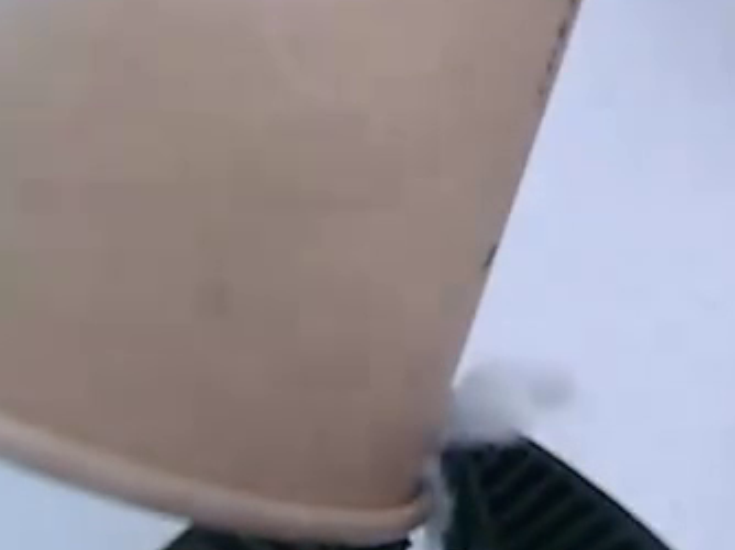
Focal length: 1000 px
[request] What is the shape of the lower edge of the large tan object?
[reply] The lower edge of the large tan object is curved.
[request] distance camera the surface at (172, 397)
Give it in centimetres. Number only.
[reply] 11.7
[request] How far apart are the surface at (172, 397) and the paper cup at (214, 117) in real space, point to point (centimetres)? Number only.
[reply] 3.3
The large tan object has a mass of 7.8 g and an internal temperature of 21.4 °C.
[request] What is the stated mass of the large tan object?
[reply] The stated mass of the large tan object is 7.8 g.
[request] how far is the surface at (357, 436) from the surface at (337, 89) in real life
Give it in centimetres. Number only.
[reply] 4.5
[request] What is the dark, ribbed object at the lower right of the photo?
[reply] A gripper finger
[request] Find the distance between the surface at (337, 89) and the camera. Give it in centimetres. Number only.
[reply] 12.6
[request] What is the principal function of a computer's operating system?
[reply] An operating system manages the computer's hardware and provides services to the programs that run on it.
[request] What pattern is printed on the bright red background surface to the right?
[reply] The background is pale white, not red.
